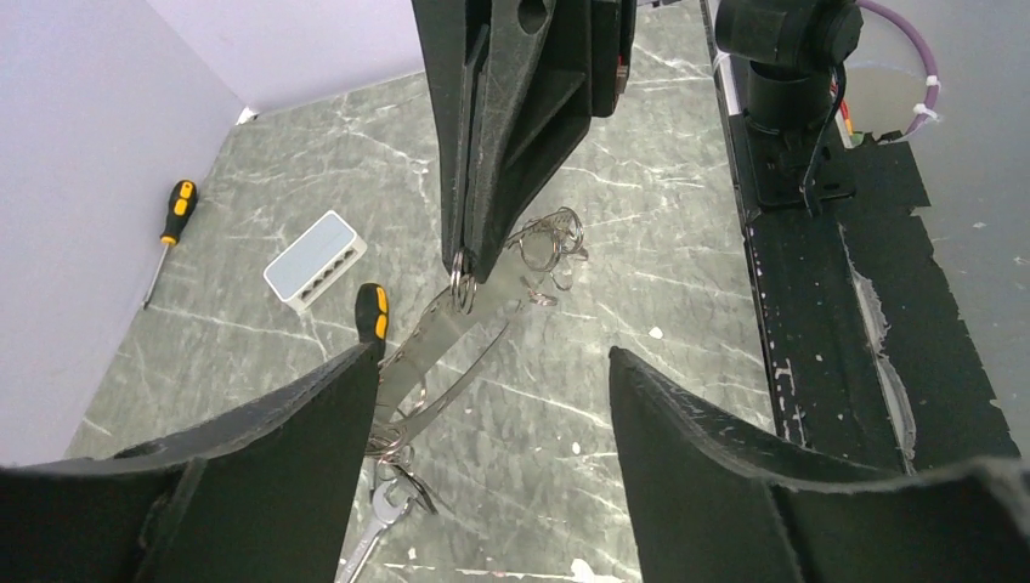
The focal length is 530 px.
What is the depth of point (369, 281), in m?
0.540
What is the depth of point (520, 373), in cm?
42.6
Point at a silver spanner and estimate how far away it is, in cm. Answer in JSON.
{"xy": [388, 513], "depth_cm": 39.7}
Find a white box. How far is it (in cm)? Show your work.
Pixel: (327, 249)
Endpoints: (277, 296), (350, 227)
Size in pixels = sqrt((350 - 277)^2 + (296 - 227)^2) = 100 px
Real size ≈ 10.4 cm
Distance = focal length * real size / size in pixels = 530 * 10.4 / 100 = 55.1 cm
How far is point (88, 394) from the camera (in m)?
0.596
